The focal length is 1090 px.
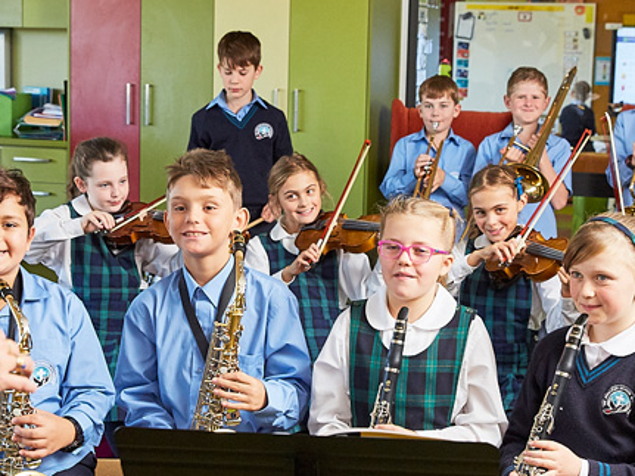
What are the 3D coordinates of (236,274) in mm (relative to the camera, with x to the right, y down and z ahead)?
(-182, 83, 2437)

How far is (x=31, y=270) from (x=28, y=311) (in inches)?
134

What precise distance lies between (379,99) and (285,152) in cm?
106

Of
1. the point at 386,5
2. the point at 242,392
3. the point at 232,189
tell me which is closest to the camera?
the point at 242,392

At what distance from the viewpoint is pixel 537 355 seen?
2.25 meters

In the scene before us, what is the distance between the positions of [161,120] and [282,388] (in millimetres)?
3296

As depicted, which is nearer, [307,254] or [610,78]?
[307,254]

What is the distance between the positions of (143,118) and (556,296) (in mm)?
2929

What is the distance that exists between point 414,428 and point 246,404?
39 cm

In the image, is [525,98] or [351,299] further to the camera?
[525,98]

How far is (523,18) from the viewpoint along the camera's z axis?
5508 mm

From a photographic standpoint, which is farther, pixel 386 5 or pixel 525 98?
pixel 386 5

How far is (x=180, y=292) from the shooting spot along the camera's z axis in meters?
2.51

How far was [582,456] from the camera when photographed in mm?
2128

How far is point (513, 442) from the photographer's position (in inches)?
87.6

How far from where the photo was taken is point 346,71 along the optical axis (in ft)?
16.8

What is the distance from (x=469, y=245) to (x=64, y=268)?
1318mm

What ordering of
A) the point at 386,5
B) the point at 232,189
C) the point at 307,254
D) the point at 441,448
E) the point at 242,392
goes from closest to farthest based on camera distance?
the point at 441,448 < the point at 242,392 < the point at 232,189 < the point at 307,254 < the point at 386,5

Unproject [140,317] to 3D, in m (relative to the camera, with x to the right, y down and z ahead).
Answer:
(-0.41, 0.18, 2.51)

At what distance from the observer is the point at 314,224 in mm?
3443

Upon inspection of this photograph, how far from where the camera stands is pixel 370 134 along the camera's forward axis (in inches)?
207

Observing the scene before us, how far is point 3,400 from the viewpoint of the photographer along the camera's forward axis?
2.09 meters

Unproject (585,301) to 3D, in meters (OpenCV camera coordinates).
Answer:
(0.53, 0.12, 2.16)
